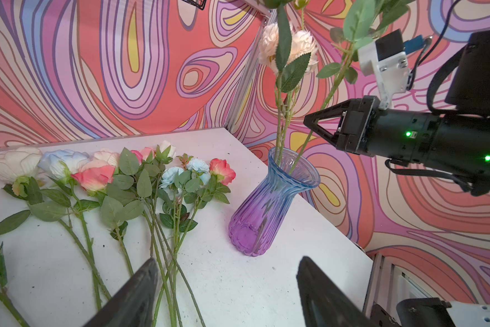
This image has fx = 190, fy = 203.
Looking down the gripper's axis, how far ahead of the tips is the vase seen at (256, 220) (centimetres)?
In the gripper's forward direction, the gap from the tips to the vase seen at (256, 220) measures 22.6 cm.
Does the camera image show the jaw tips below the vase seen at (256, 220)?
Yes.
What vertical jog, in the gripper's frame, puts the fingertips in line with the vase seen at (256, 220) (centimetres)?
The up/down offset of the vase seen at (256, 220) from the tool axis, in the tool frame, is 17.6 cm down.
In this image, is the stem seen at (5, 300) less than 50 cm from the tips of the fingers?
yes
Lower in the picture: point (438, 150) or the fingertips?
In the picture, the fingertips appear lower than point (438, 150).
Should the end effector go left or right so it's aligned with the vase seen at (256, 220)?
Compared with the jaws, the vase seen at (256, 220) is off to the right.
